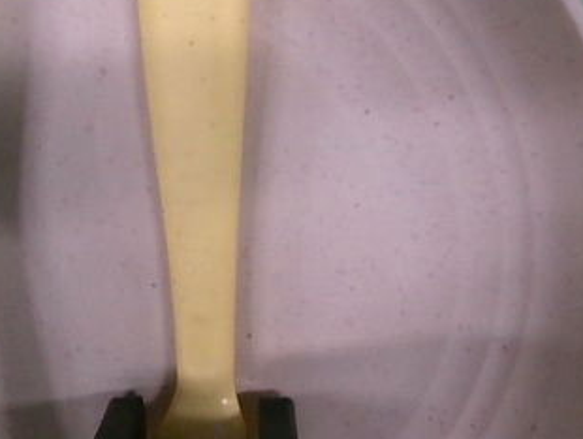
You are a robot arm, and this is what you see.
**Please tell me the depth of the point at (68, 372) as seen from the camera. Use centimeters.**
Approximately 15.8 centimeters.

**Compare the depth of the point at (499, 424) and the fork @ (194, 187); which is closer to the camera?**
The fork @ (194, 187) is nearer the lens.

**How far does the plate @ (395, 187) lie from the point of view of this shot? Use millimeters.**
153 millimeters or so.

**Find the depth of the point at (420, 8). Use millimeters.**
Close to 143 millimeters.

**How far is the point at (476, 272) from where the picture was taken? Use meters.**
Estimated at 0.158 meters.

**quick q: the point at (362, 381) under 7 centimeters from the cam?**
nope

